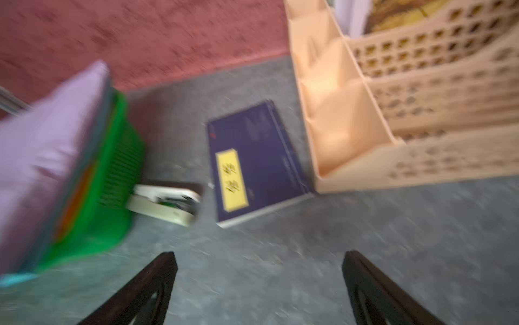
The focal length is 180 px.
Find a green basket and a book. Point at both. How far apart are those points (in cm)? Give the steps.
Green basket: at (101, 225), depth ≈ 22.3 cm
Book: at (260, 178), depth ≈ 26.8 cm
Offset across the image ≈ 20.2 cm
Depth offset = 26.8 - 22.3 = 4.5 cm
Total distance = sqrt(offset across the image^2 + depth offset^2) = sqrt(20.2^2 + 4.5^2) = 20.7 cm
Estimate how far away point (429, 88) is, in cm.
20.5
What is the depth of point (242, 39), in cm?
42.3
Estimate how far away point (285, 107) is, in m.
0.336
